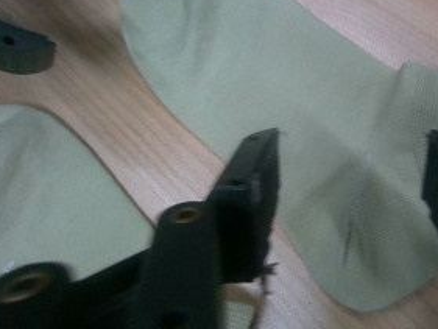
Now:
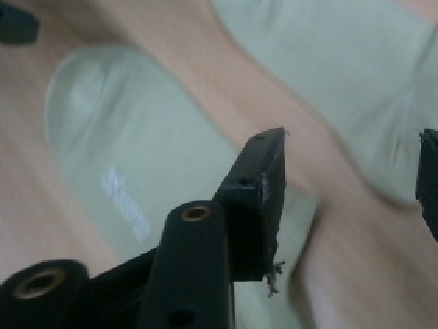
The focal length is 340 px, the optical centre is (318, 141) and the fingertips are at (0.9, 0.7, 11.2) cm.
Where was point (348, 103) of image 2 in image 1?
[291, 175]
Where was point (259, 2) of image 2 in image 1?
[184, 43]
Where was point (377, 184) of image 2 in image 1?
[326, 286]
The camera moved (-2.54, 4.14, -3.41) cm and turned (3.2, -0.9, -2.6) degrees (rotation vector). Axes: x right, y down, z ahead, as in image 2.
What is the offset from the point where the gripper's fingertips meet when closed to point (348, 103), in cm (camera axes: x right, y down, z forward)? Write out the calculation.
In image 1: (291, 175)
Lens distortion: small
Without the rotation = (291, 175) rotated by (-3.2, 0.9, 2.6) degrees = (294, 193)
Shift in y = 193 - 103 = 90 px
Pixels from centre = 193 - 141 = 52 px
Depth = (focal length * move down - pixels from centre * move ahead) / shift = (340 * 4.14 - 52 * (-3.41)) / 90 = (1407.6 - (-177.32)) / 90 = 1584.92 / 90 = 17.6 cm
Right of the camera = (x - centre x) * depth / focal length = (348 - 318) * 17.6 / 340 = 1.6 cm
Down from the camera = (y - centre y) * depth / focal length = (103 - 141) * 17.6 / 340 = -2.0 cm
Offset = (right, down, depth) - fingertips = (1.6, -2.0, 17.6) - (0.9, 0.7, 11.2) = (0.7, -2.7, 6.4) cm
Between the fingers? no
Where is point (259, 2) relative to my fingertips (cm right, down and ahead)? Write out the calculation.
In image 1: (184, 43)
Lens distortion: small
Without the rotation = (184, 43) rotated by (-3.2, 0.9, 2.6) degrees = (196, 58)
Shift in x = 196 - 259 = -63 px
Pixels from centre = 196 - 318 = -122 px
Depth = (focal length * move right - pixels from centre * move ahead) / shift = (340 * (-2.54) - (-122) * (-3.41)) / (-63) = (-863.6 - 416.02) / (-63) = -1279.62 / (-63) = 20.3 cm
Right of the camera = (x - centre x) * depth / focal length = (259 - 318) * 20.3 / 340 = -3.5 cm
Down from the camera = (y - centre y) * depth / focal length = (2 - 141) * 20.3 / 340 = -8.3 cm
Offset = (right, down, depth) - fingertips = (-3.5, -8.3, 20.3) - (0.9, 0.7, 11.2) = (-4.4, -9.0, 9.1) cm
Between the fingers? no
